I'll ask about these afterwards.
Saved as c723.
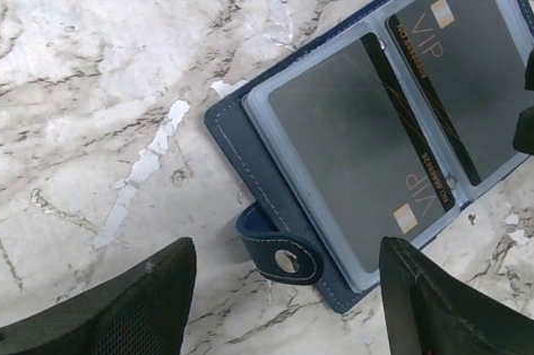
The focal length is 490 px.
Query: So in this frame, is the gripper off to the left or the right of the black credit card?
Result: left
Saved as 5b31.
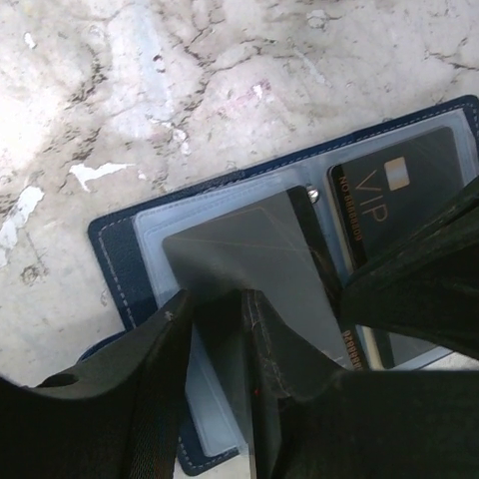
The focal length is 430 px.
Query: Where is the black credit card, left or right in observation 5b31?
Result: right
